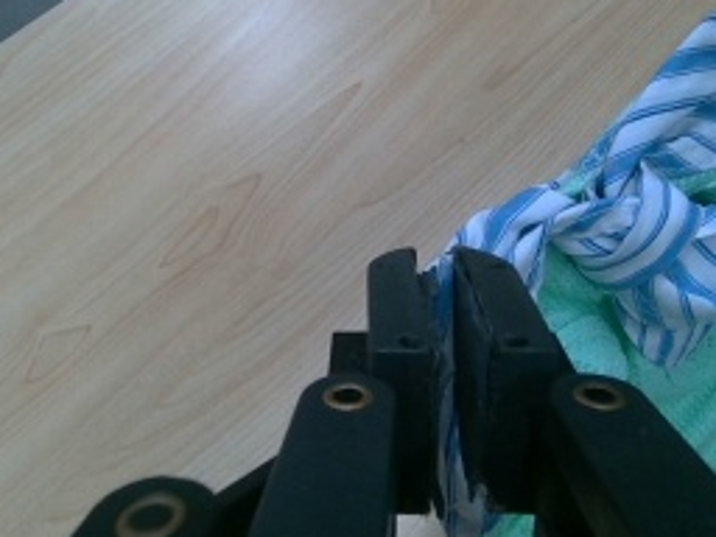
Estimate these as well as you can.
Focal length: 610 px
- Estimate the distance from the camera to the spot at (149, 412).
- 23.5 centimeters
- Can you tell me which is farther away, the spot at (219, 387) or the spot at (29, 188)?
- the spot at (29, 188)
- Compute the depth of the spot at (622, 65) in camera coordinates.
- 29.5 centimeters
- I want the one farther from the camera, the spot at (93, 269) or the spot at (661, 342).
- the spot at (93, 269)
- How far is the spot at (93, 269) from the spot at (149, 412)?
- 7.3 centimeters
